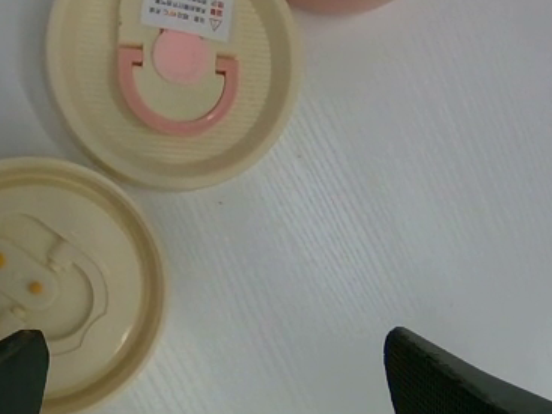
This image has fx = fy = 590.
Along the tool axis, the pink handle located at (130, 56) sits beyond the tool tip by 15 centimetres.
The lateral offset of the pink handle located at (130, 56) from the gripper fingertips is 4 centimetres left.
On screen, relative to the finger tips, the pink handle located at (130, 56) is higher.
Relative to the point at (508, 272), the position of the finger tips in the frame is lower.
